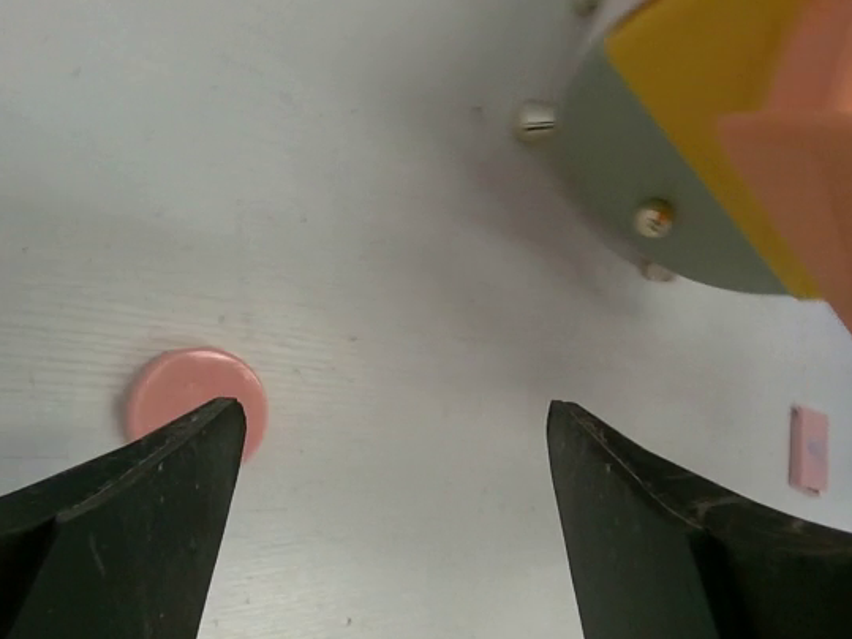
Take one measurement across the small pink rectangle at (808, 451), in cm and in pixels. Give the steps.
True span ≈ 7.9 cm
Edge pixels: (808, 408), (808, 492)
Span in pixels = 492 - 408 = 84 px
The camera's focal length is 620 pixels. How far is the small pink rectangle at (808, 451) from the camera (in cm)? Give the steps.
Distance from the camera = focal length · true span / span in pixels = 620 · 7.9 / 84 = 58.3 cm
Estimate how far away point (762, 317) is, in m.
0.56
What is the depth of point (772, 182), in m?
0.21
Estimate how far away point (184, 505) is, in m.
0.12
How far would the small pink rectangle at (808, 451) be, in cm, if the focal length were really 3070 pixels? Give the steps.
Distance from the camera = focal length · true span / span in pixels = 3070 · 7.9 / 84 = 288.7 cm
